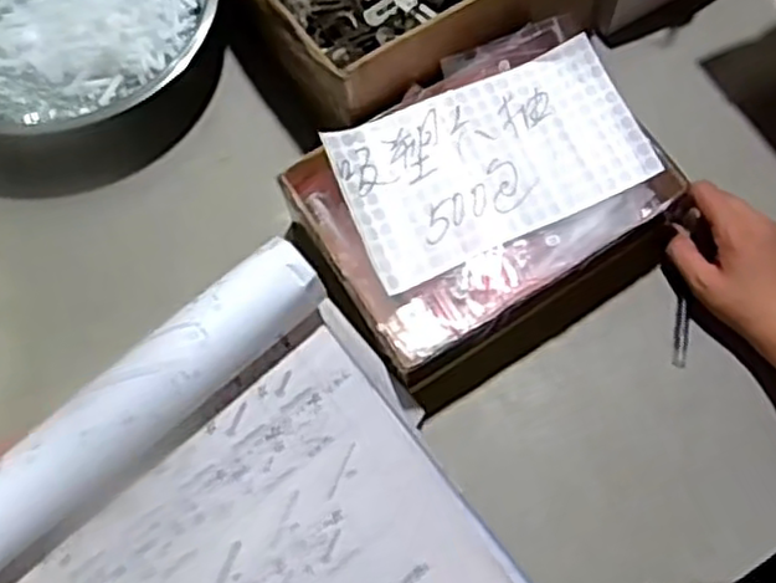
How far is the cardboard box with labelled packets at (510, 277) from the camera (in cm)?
61.5
